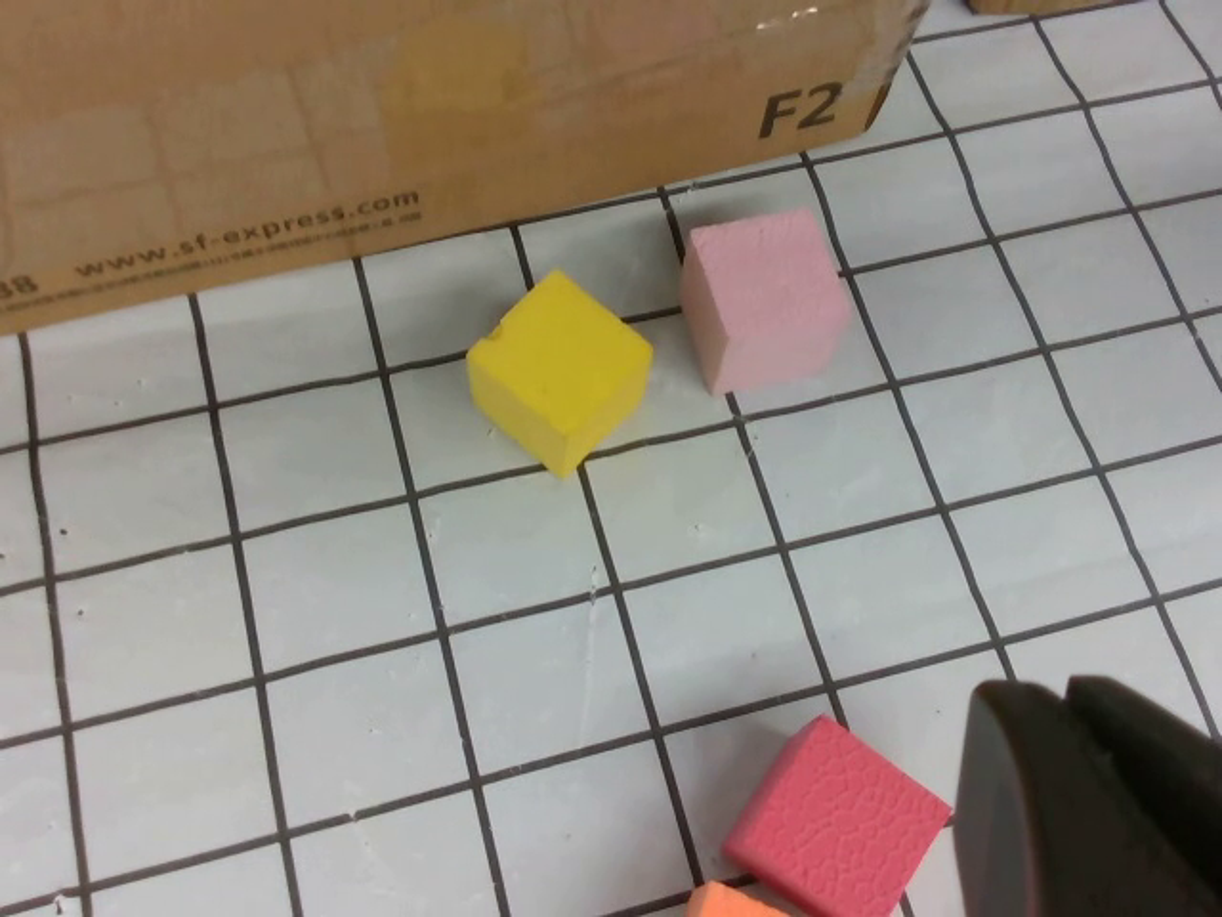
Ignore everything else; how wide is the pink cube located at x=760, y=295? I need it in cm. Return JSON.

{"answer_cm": 4.6}

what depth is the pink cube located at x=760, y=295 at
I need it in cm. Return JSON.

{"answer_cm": 31.2}

